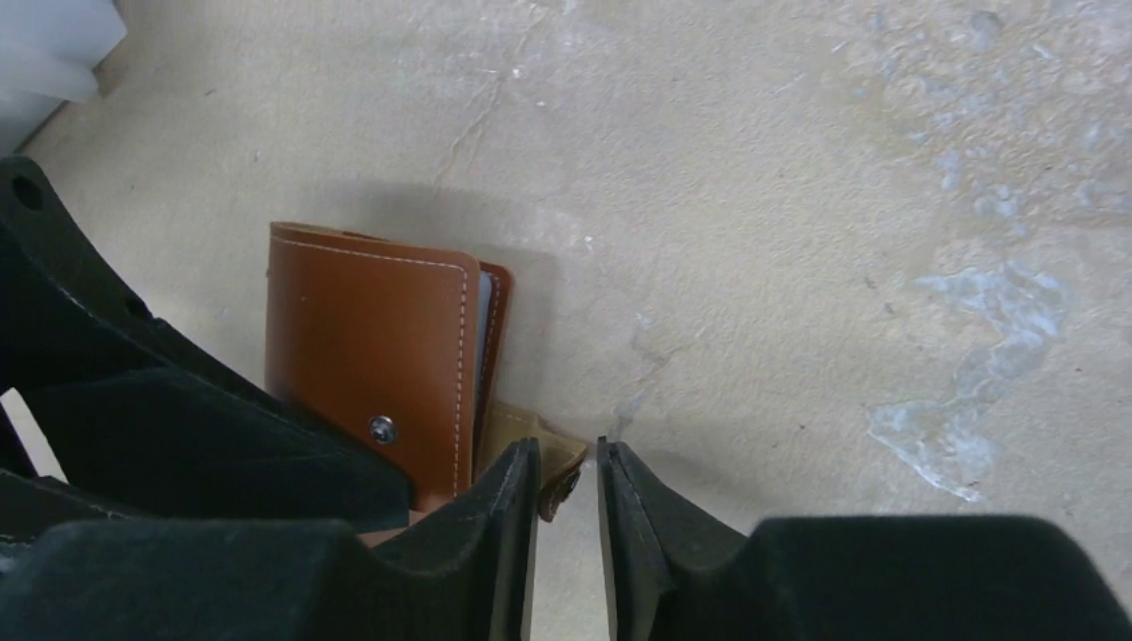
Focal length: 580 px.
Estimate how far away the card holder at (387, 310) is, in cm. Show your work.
Real size ≈ 7.1 cm
Edge pixels: (417, 509), (434, 249)
Size in pixels = √((434 - 417)² + (509 - 249)²) = 261 px
Distance from the camera = focal length × real size / size in pixels = 580 × 7.1 / 261 = 15.8 cm
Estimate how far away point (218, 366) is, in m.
0.141
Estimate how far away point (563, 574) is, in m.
0.182
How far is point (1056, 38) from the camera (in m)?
0.130
